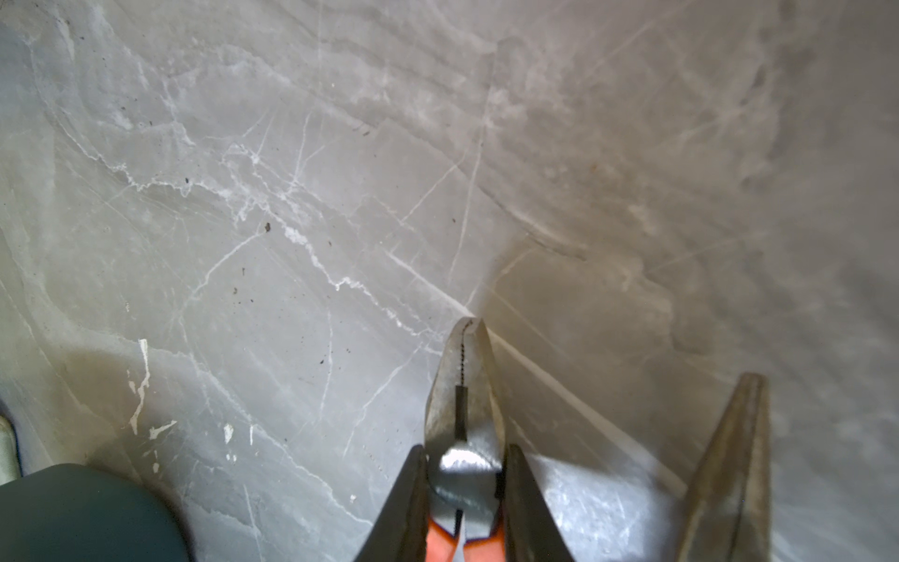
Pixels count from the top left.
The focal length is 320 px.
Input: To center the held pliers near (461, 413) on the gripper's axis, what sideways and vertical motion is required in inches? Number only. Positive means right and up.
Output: (0.0, 1.0)
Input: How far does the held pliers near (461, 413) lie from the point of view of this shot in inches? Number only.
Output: 3.2
